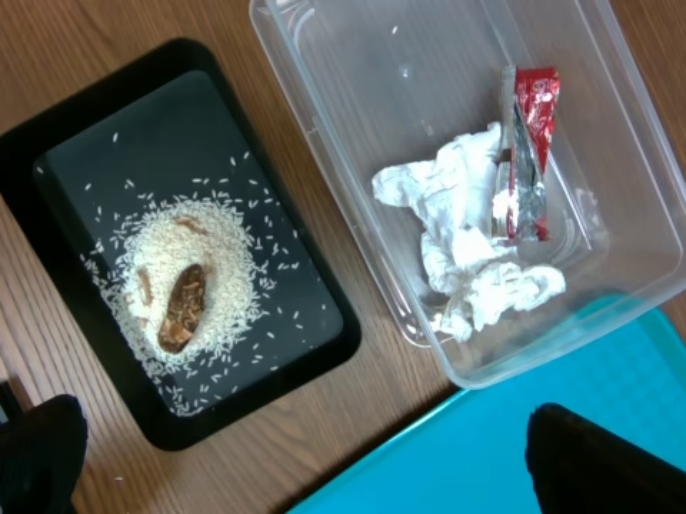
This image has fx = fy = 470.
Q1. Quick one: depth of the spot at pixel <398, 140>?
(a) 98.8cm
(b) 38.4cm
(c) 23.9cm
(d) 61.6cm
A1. (b)

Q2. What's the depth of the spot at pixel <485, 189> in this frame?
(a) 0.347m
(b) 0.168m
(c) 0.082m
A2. (a)

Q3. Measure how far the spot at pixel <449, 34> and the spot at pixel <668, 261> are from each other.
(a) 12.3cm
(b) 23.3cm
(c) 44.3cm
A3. (b)

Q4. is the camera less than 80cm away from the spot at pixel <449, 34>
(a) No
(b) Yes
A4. (b)

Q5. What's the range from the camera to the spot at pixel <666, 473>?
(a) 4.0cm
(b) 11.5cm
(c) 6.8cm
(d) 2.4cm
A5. (c)

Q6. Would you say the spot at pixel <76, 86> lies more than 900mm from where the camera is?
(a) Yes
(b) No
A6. (b)

